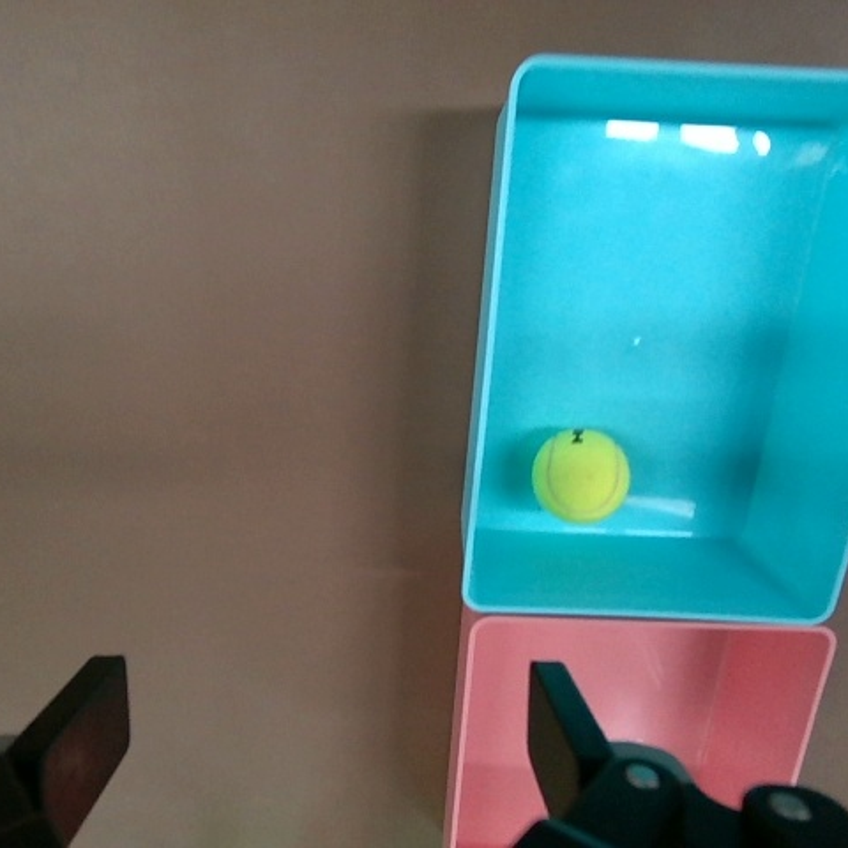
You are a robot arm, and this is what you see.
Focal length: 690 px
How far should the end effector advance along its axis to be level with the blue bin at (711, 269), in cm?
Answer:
31.9cm
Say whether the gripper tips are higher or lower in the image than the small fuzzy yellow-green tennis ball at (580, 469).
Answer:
Lower
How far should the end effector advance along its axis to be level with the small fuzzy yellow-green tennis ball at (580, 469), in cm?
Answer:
28.9cm
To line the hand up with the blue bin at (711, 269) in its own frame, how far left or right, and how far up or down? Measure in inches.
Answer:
Right by 9.5in, then up by 5.2in
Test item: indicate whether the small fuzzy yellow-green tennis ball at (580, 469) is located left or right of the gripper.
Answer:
Right
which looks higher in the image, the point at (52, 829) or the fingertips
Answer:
The fingertips
